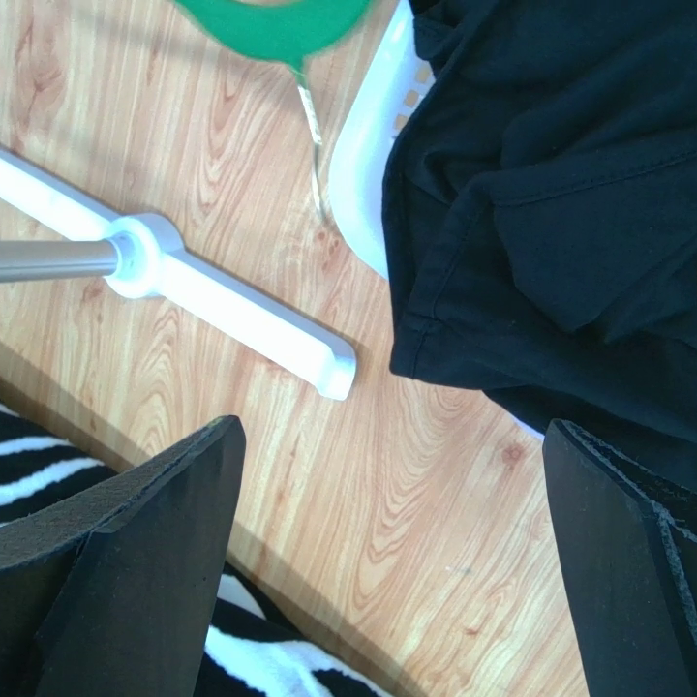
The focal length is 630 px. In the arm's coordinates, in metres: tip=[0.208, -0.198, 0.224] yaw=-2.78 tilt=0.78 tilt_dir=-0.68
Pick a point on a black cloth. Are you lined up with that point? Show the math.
Black cloth: at (695, 177)
Going straight down, the gripper lands at: (506, 360)
Gap right in the image ≈ 0.056 m
Gap up in the image ≈ 0.063 m
Image right, in the arm's axes = (cos(yaw), sin(yaw)) = (cos(-2.78), sin(-2.78)) = (-0.935, -0.354)
Image up, in the arm's axes = (-sin(yaw), cos(yaw)) = (0.354, -0.935)
Move = gap right × image right + gap up × image up = 0.056 × (-0.935, -0.354) + 0.063 × (0.354, -0.935) = (-0.030, -0.079) m
Goal = tip + move = (0.208, -0.198) + (-0.030, -0.079) = (0.178, -0.277) m
Distance to move = √((-0.030)² + (-0.079)²) = 0.085 m
Lined up (within 0.02 m)? 0.085 ≥ 0.02, so no
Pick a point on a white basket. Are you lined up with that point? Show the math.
White basket: at (399, 78)
Going straight down, the gripper lands at: (506, 360)
Gap right in the image ≈ -0.054 m
Gap up in the image ≈ 0.103 m
Image right, in the arm's axes = (cos(yaw), sin(yaw)) = (cos(-2.78), sin(-2.78)) = (-0.935, -0.354)
Image up, in the arm's axes = (-sin(yaw), cos(yaw)) = (0.354, -0.935)
Move = gap right × image right + gap up × image up = -0.054 × (-0.935, -0.354) + 0.103 × (0.354, -0.935) = (0.087, -0.077) m
Goal = tip + move = (0.208, -0.198) + (0.087, -0.077) = (0.295, -0.275) m
Distance to move = √(0.087² + (-0.077)²) = 0.116 m
Lined up (within 0.02 m)? 0.116 ≥ 0.02, so no
